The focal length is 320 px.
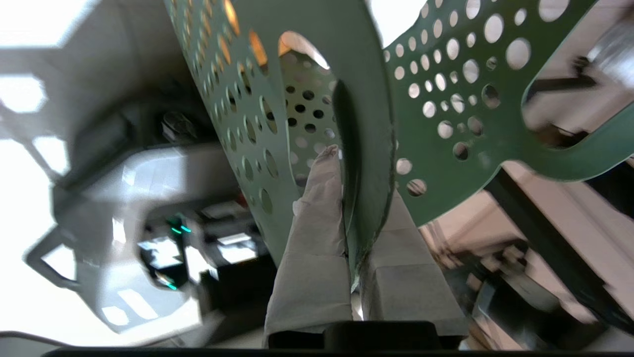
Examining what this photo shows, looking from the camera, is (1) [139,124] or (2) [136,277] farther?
(2) [136,277]

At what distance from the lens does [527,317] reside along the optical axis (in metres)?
0.41

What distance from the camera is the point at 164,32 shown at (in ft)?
1.70

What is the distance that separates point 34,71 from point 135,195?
0.983 ft

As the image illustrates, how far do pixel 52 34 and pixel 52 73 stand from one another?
67 mm

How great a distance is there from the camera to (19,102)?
1.685 ft

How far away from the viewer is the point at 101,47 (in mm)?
500

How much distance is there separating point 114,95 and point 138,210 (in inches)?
10.88

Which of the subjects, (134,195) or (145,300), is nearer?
(134,195)

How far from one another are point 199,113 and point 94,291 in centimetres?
40.8

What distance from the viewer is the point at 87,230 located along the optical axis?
0.41 m

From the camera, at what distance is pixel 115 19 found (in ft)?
1.56

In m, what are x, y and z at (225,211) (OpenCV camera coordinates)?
(-0.137, 0.044, 0.486)

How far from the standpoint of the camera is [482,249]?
0.50m

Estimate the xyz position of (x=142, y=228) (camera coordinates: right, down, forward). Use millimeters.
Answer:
(-244, 65, 453)

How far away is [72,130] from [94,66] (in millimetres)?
145

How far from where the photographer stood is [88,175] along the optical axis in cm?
34.3

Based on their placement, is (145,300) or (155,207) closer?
(155,207)

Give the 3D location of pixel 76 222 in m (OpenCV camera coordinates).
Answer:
(-0.292, 0.049, 0.389)

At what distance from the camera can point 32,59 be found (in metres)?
0.47

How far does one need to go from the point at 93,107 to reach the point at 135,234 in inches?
10.68
